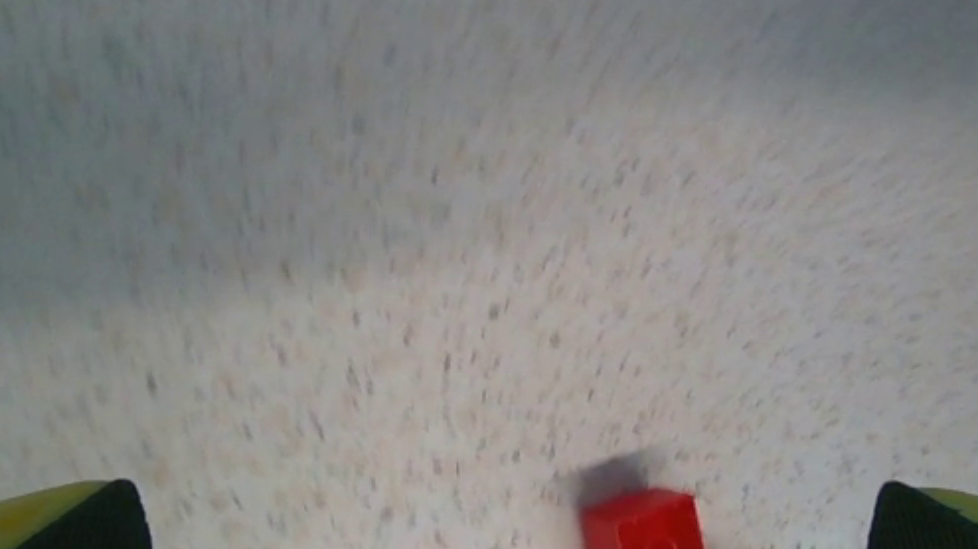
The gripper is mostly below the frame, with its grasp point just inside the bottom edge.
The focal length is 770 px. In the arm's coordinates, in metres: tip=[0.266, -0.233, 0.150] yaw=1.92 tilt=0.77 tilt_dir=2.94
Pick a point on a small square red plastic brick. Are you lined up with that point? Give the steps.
Small square red plastic brick: at (645, 544)
Spot straight below the gripper: (285, 434)
Error right in the picture ~ 0.105 m
Error up in the picture ~ -0.035 m
Picture right, in the arm's axes = (cos(yaw), sin(yaw)) = (cos(1.92), sin(1.92)) = (-0.342, 0.940)
Picture up, in the arm's axes = (-sin(yaw), cos(yaw)) = (-0.940, -0.342)
Move = error right * picture right + error up * picture up = 0.105 * (-0.342, 0.940) + (-0.035) * (-0.940, -0.342) = (-0.003, 0.111) m
Target = tip + move = (0.266, -0.233) + (-0.003, 0.111) = (0.263, -0.122) m
Length of the move = sqrt((-0.003)**2 + 0.111**2) = 0.111 m
Lined up (within 0.02 m)? 0.111 >= 0.02, so no
